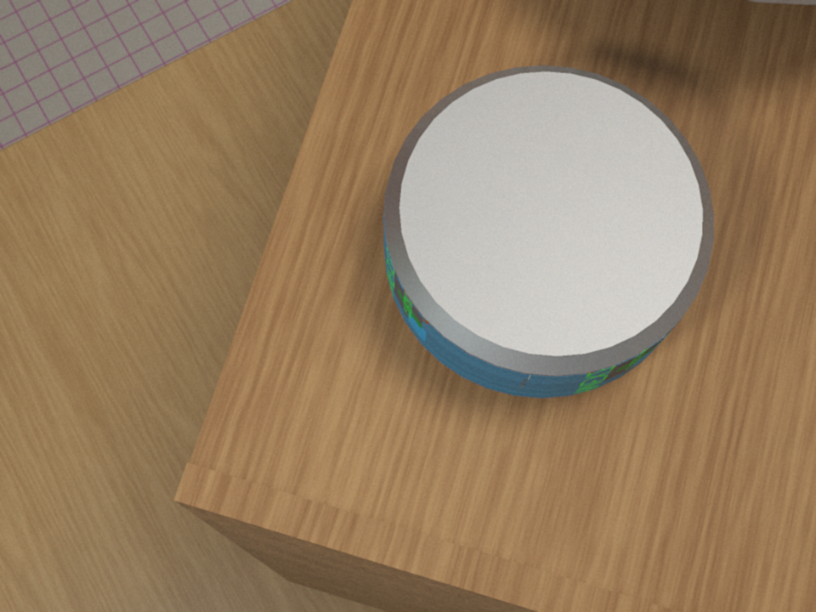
Estimate the distance that separates the surface at (307, 580) and the can at (545, 230). In mm, please.
324
Which is closer to the camera if you compare the surface at (398, 610) and the can at (545, 230)?
can at (545, 230)
Looking at this photo, what's the depth of the surface at (631, 131)? In mm, please.
305
So how far is the surface at (398, 610) from the surface at (631, 131)? In mm, please.
351
Tell me the distance from the camera to the surface at (703, 401). In mm, please.
320
If I'm looking through this camera, how far away is the surface at (492, 593)? In mm, please.
305
Using depth, how far is the surface at (703, 401) from the surface at (365, 479)? In mm, please.
94
Which object, the surface at (365, 479) or the surface at (307, 580), has more distance to the camera?
surface at (307, 580)
